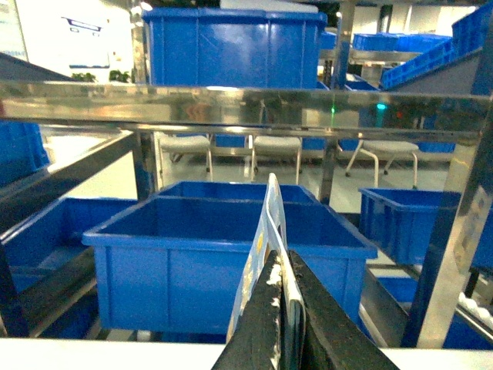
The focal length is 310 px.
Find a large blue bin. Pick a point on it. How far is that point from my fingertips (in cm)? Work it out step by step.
Where the fingertips would meet: pixel (280, 261), depth ≈ 10.0 cm
Large blue bin: pixel (204, 46), depth ≈ 59.9 cm
Forward = object depth − fingertip depth = 59.9 − 10.0 = 49.9 cm
Right of the fingertips ≈ -10.3 cm
Down from the fingertips ≈ -30.4 cm
Total distance = √(forward² + right² + down²) = √(49.9² + (-10.3)² + (-30.4)²) = 59.3 cm
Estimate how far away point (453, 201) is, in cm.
37.8
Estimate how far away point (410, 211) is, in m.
0.842
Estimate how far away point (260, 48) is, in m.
0.597
